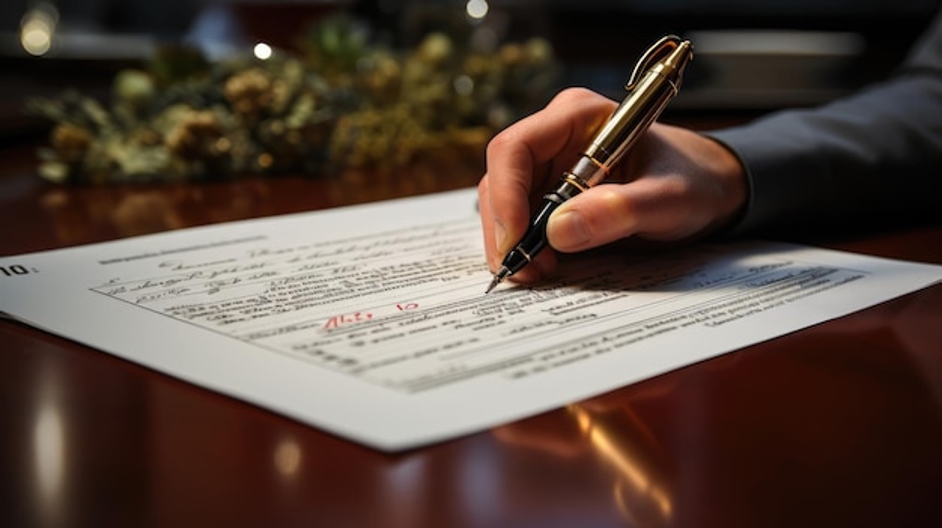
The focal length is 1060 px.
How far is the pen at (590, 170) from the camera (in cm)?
61.1
